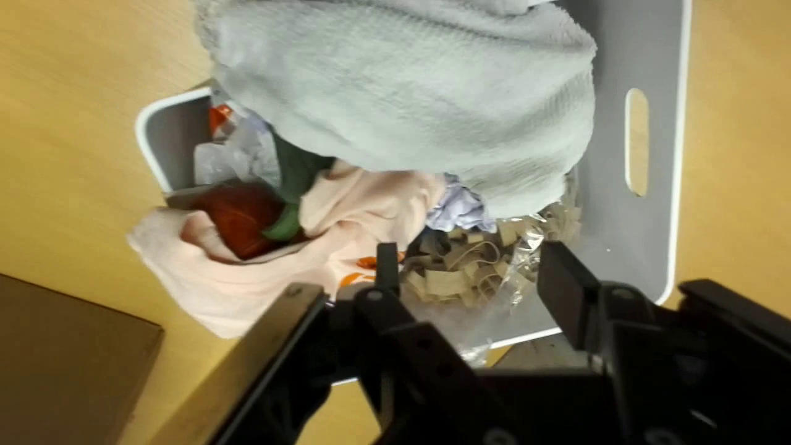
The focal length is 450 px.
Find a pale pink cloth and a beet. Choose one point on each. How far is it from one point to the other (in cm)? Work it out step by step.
Pale pink cloth: at (271, 282), depth ≈ 28.8 cm
Beet: at (245, 217), depth ≈ 29.3 cm
Offset in the image plane ≈ 4.5 cm
Depth offset = 29.3 - 28.8 = 0.5 cm
Distance = √(offset in the image plane² + depth offset²) = √(4.5² + 0.5²) = 4.5 cm
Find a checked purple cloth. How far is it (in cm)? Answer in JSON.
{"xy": [461, 210], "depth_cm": 37.1}
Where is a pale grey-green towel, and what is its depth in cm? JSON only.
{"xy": [408, 87], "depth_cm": 25.3}
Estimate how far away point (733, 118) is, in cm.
51.1
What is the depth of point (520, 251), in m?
0.388
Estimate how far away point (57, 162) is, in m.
0.473
